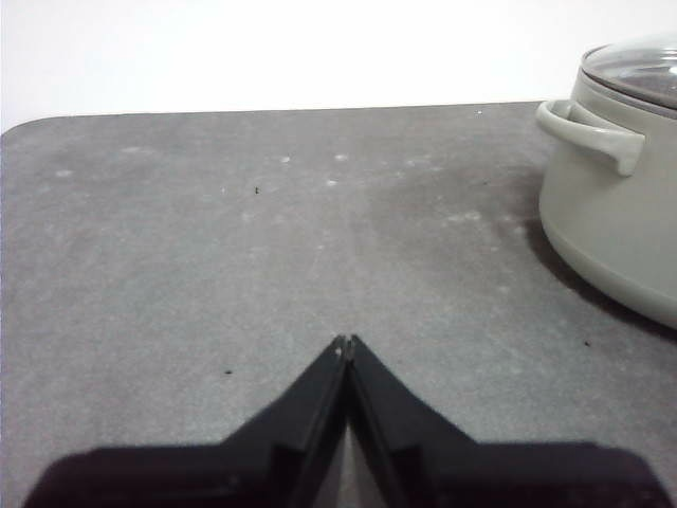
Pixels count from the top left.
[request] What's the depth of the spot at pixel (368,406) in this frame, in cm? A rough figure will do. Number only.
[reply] 9
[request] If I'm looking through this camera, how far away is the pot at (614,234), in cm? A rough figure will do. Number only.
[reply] 30
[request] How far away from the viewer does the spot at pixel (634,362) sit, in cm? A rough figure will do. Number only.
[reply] 29
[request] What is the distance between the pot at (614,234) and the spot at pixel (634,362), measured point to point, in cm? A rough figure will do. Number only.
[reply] 8
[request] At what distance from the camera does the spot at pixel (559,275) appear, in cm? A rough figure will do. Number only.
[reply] 36
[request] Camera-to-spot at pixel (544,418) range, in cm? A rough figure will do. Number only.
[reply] 26
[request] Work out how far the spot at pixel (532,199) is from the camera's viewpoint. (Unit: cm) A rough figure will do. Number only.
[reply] 47
